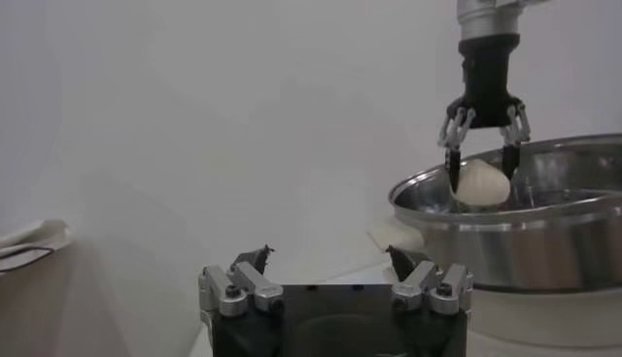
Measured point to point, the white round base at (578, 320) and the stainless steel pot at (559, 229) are 9 cm apart.
